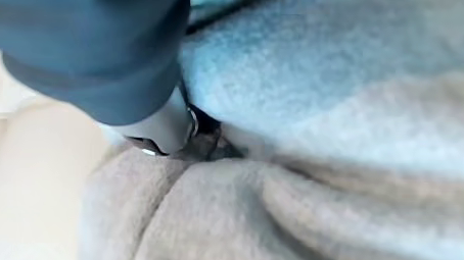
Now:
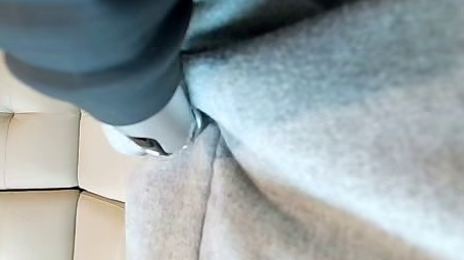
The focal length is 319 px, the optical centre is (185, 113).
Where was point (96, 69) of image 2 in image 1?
on the gripper
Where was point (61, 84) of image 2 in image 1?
on the gripper
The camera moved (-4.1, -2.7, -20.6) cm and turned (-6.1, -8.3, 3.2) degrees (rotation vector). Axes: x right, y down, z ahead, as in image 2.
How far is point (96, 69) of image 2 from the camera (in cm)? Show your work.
Match in image 1: it moves with the camera, so can't triangulate
Estimated depth ≈ 6.3 cm
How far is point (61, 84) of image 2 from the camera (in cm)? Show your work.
Match in image 1: it moves with the camera, so can't triangulate
Estimated depth ≈ 6.5 cm
